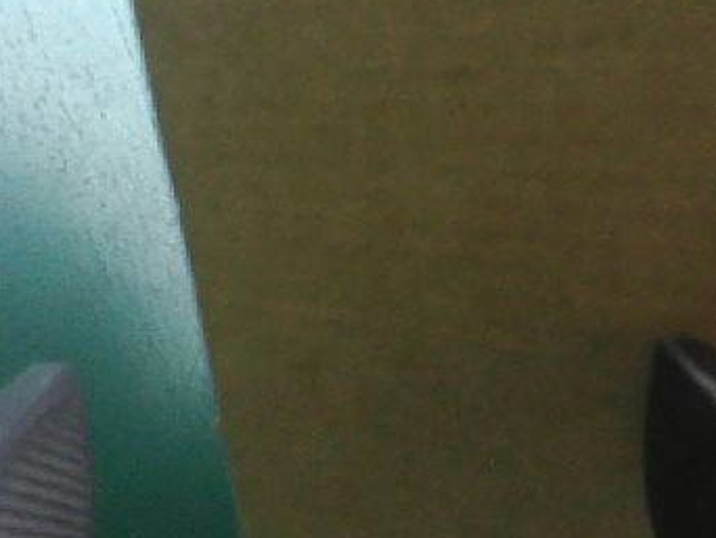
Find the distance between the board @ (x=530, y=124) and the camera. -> 11.8 cm
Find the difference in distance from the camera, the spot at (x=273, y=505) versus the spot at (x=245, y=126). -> 2.5 cm
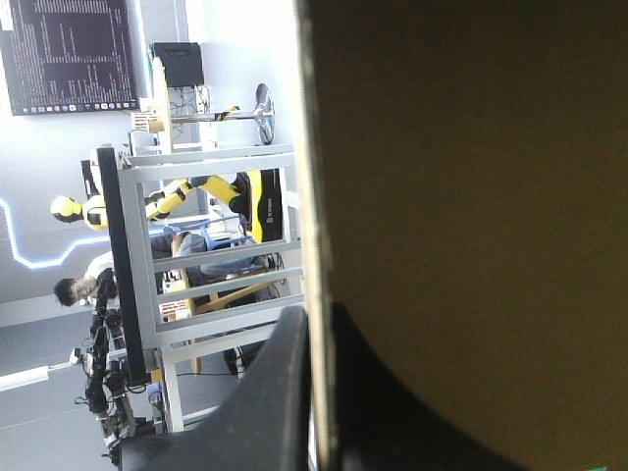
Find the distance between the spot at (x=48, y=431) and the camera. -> 369.4 cm
